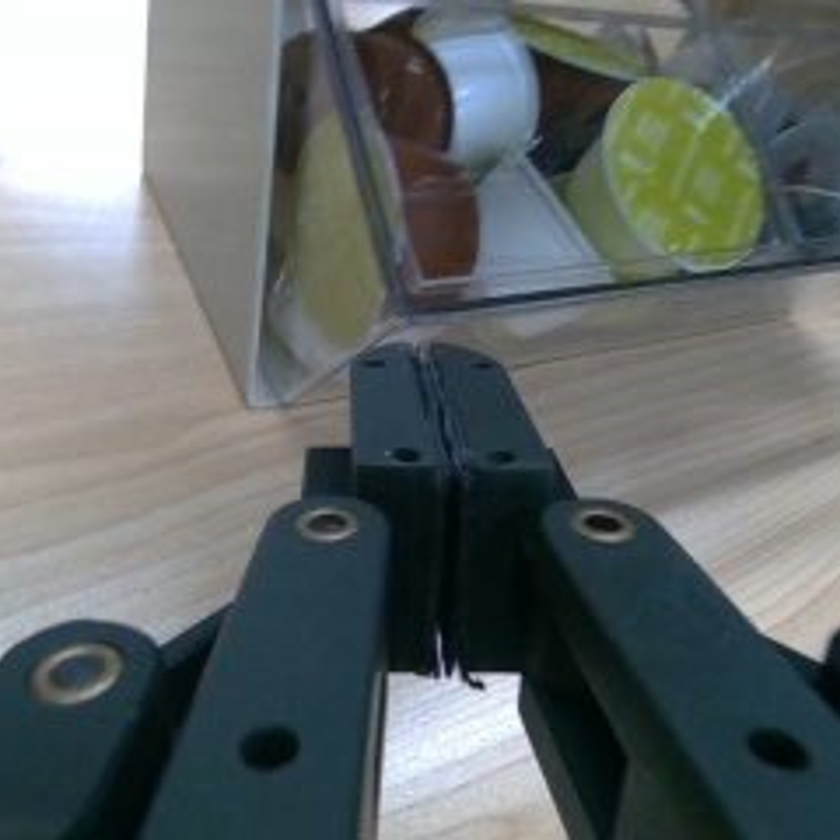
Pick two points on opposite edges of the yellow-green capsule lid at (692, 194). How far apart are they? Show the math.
True span ≈ 5.2 cm
Edge pixels: (647, 82), (720, 264)
Span in pixels = √((720 − 647)² + (264 − 82)²) = 196 px
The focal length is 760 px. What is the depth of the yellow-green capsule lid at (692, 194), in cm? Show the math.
Distance from the camera = focal length × true span ÷ span in pixels = 760 × 5.2 ÷ 196 = 20.2 cm
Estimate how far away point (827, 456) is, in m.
0.286
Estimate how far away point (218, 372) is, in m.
0.236
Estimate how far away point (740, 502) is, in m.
0.258
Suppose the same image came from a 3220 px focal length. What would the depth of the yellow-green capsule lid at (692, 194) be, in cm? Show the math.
Distance from the camera = focal length × true span ÷ span in pixels = 3220 × 5.2 ÷ 196 = 85.4 cm
